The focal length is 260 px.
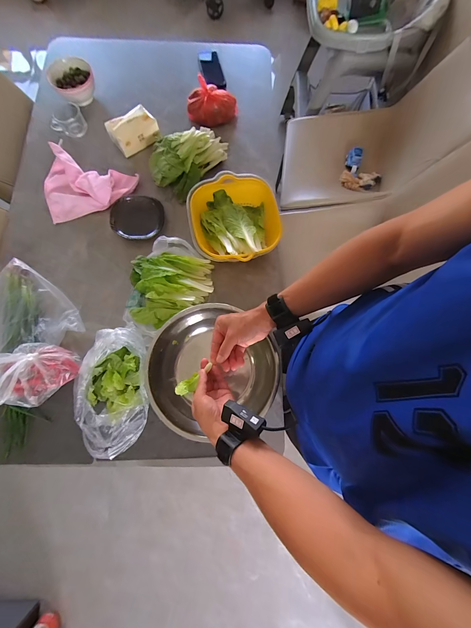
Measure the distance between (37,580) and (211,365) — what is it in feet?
4.728

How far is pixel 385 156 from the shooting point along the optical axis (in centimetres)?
139.5

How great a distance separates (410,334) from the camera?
0.262 metres

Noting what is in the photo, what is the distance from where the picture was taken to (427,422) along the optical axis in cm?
20.7

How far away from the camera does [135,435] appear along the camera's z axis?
595 mm

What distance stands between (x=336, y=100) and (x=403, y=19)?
396 mm

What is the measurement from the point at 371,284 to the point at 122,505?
1462mm

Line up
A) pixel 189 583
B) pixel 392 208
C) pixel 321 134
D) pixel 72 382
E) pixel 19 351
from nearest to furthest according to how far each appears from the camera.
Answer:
pixel 19 351 → pixel 72 382 → pixel 392 208 → pixel 189 583 → pixel 321 134

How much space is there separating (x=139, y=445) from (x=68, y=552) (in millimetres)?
1031

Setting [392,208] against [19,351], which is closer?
[19,351]

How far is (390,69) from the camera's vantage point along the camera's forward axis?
1.197 metres

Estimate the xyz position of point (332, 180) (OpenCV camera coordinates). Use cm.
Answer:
(60.1, -82.7, 158.6)

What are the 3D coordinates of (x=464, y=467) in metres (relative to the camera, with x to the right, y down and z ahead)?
(0.169, 0.113, 0.188)

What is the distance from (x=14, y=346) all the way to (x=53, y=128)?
0.676m

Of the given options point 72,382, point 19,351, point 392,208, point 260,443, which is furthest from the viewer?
point 392,208

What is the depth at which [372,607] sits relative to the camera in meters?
0.225

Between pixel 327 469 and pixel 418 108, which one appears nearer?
pixel 327 469

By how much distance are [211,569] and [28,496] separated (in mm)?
915

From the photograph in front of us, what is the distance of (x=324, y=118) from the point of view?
122.5cm

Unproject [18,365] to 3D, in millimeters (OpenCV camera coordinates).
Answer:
(-486, 116, 573)

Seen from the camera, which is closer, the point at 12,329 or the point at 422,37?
the point at 12,329

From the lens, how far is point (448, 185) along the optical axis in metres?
0.844

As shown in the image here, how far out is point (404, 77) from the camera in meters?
1.267
